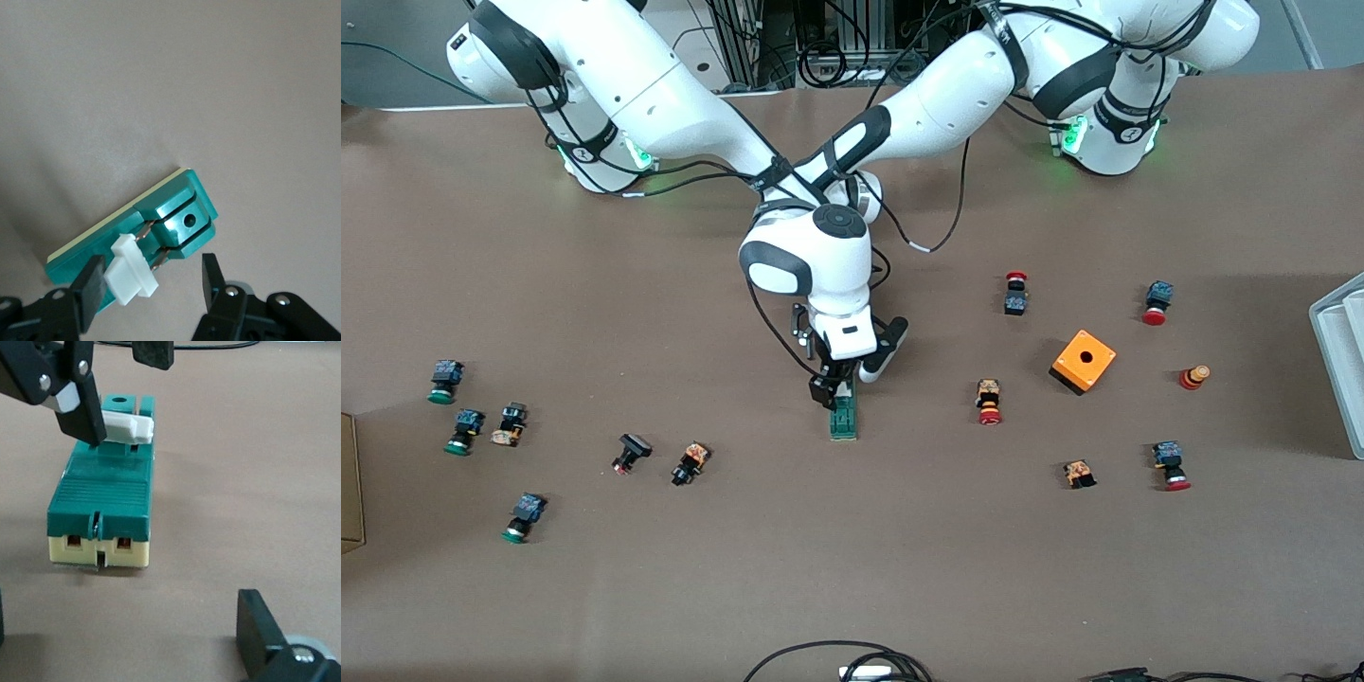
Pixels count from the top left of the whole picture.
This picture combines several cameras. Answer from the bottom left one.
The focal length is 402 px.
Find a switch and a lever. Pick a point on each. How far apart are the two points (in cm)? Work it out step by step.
Switch: at (101, 506), depth ≈ 17.0 cm
Lever: at (127, 428), depth ≈ 19.4 cm
Gap across the image ≈ 3.7 cm
Depth gap = 19.4 − 17.0 = 2.4 cm
Distance = √(gap across the image² + depth gap²) = √(3.7² + 2.4²) = 4.4 cm
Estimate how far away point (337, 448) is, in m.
0.292
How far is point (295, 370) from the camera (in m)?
0.481
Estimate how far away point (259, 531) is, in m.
0.204
